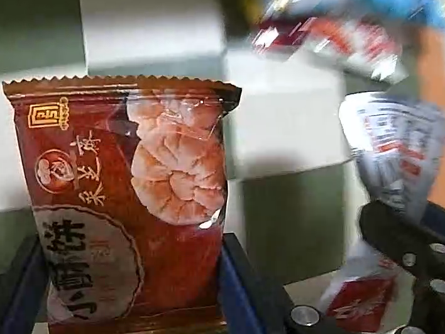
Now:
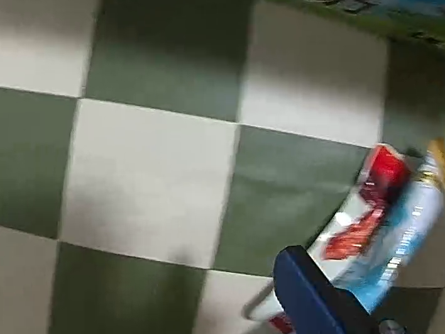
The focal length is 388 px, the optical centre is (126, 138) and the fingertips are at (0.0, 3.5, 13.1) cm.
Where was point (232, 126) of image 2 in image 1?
[83, 72]
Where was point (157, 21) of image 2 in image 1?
[1, 6]
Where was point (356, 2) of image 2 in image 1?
out of view
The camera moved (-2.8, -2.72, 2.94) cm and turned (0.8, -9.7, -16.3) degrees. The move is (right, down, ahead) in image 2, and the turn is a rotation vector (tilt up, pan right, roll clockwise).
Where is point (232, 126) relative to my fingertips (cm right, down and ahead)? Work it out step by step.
Match in image 1: (83, 72)
Lens distortion: small
Without the rotation = (83, 72) rotated by (-0.8, 9.7, 16.3) degrees = (167, 77)
Parallax in x = 167 − 232 = -65 px
Pixels from centre = 167 − 126 = 41 px
Depth = (focal length × move right − pixels from centre × move ahead) / parallax = (388 × (-2.8) − 41 × 2.94) / (-65) = (-1086.4 − 120.54) / (-65) = -1206.94 / (-65) = 18.6 cm
Right of the camera = (x − centre x) × depth / focal length = (232 − 126) × 18.6 / 388 = 5.1 cm
Down from the camera = (y − centre y) × depth / focal length = (126 − 138) × 18.6 / 388 = -0.6 cm
Offset = (right, down, depth) − fingertips = (5.1, -0.6, 18.6) − (0.0, 3.5, 13.1) = (5.1, -4.1, 5.5) cm
Would closing now pinch that exact spot? no
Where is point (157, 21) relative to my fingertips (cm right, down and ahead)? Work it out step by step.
Match in image 1: (1, 6)
Lens distortion: too large to triangulate
Depth ≈ 18.6 cm
Right of the camera ≈ 1.5 cm
Down from the camera ≈ -5.8 cm
Offset = (right, down, depth) − fingertips = (1.5, -5.8, 18.6) − (0.0, 3.5, 13.1) = (1.5, -9.3, 5.5) cm
Would closing now pinch that exact spot? no
